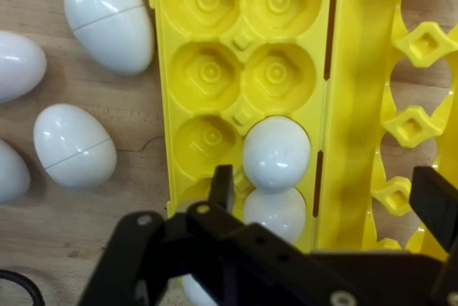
1. I'd like to know the width of the white egg at (276, 144).
a: 0.02 meters b: 0.04 meters
b
